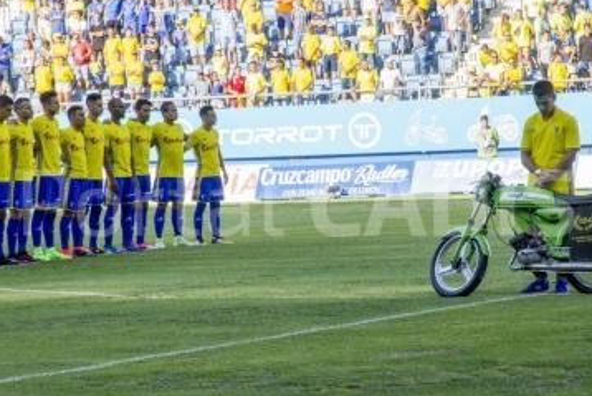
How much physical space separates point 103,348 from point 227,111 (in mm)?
28505

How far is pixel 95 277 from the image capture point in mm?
22049

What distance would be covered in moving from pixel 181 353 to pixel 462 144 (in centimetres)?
2670

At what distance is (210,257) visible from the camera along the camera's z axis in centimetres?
2479

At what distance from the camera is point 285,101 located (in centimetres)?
4261

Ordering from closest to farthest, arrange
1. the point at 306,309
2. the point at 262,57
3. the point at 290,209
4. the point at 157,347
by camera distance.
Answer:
the point at 157,347 < the point at 306,309 < the point at 290,209 < the point at 262,57

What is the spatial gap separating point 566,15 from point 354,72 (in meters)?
5.29

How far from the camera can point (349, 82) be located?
4227 centimetres

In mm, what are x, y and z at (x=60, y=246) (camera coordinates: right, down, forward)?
(-3671, 748, 29069)

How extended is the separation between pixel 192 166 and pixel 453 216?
47.2 feet

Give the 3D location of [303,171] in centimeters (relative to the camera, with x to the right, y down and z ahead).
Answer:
(17, -59, 4162)

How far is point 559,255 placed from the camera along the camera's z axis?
1655cm

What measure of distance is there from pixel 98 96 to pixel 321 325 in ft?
39.0

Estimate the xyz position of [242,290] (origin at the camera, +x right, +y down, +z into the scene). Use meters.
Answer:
(-0.55, 0.95, 18.98)

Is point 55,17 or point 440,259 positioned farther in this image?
point 55,17

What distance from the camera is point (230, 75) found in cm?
4416

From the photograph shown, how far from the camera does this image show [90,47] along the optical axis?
47.1 m

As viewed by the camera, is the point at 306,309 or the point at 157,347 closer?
the point at 157,347

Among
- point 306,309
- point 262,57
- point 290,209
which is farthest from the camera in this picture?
point 262,57

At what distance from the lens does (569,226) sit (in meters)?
16.4

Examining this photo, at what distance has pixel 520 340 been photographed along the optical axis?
13253 millimetres

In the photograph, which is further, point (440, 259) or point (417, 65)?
point (417, 65)

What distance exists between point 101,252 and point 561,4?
16.1 metres
